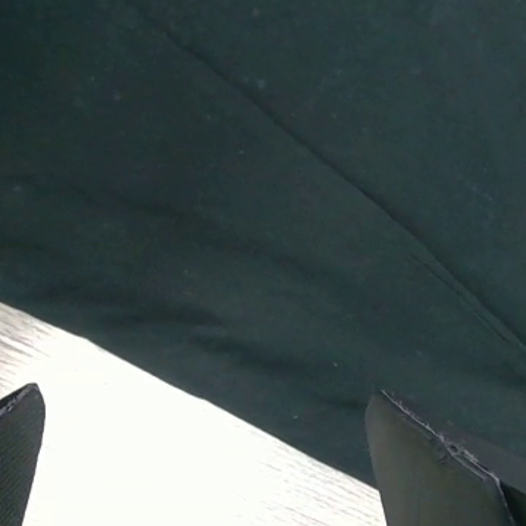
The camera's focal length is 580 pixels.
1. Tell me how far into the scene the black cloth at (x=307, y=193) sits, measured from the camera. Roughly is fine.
0.26 m
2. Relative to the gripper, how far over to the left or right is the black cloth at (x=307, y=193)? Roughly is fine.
right 0.04 m
